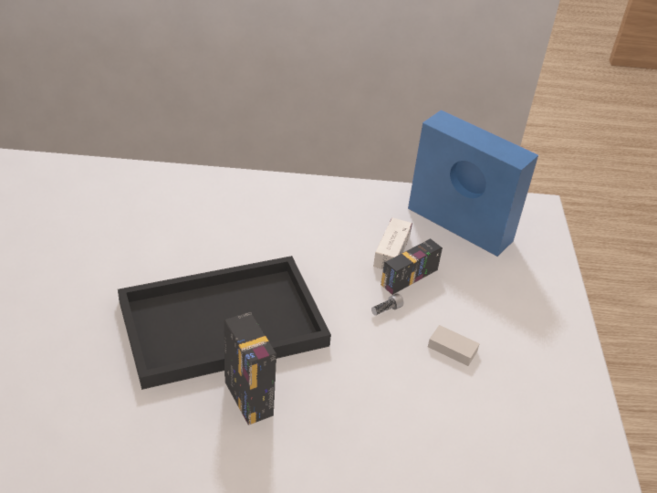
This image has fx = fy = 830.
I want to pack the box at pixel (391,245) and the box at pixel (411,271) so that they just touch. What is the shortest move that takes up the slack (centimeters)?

0.6

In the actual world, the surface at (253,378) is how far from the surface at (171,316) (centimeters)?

17.1

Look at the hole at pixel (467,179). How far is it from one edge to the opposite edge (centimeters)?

4.7

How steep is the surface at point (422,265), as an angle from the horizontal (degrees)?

90

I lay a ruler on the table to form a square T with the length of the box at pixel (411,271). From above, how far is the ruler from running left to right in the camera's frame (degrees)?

47

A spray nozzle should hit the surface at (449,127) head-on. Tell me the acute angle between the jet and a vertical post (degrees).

0

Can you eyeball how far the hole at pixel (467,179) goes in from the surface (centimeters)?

1.2

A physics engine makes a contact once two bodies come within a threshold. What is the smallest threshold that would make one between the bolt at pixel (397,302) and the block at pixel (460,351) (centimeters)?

4.7

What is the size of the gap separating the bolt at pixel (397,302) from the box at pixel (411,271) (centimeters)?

0.8

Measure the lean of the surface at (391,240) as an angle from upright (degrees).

90

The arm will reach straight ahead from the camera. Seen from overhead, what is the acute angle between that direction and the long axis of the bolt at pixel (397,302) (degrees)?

52

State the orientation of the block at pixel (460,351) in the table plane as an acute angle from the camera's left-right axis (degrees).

31

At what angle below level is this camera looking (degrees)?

41

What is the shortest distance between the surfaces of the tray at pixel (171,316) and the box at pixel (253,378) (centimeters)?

1.1

